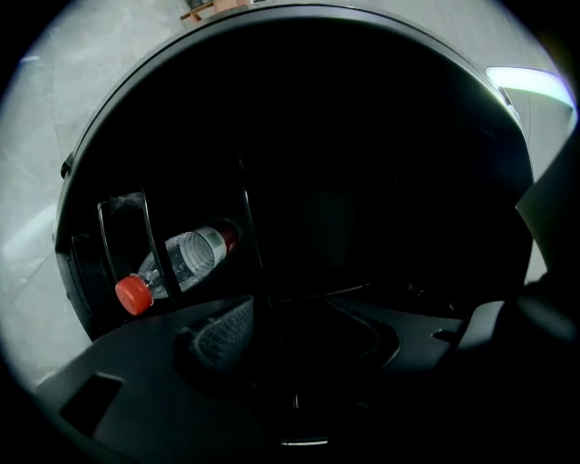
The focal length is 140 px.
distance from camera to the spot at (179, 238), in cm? 14.6
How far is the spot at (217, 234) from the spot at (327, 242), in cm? 24.3
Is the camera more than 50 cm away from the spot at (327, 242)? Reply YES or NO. NO
